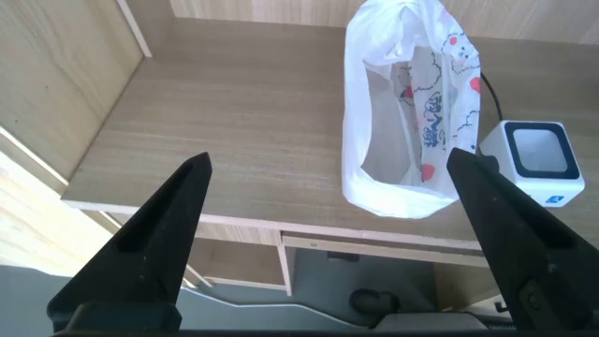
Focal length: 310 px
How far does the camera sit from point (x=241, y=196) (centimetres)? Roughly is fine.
About 45 centimetres.
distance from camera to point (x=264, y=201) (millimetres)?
About 441 millimetres.
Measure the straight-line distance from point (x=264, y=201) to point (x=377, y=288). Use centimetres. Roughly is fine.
About 77 centimetres.
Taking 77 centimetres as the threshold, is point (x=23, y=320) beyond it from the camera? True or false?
True.
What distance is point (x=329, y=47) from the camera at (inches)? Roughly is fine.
About 25 inches.
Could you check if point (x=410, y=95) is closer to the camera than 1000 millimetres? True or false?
True.
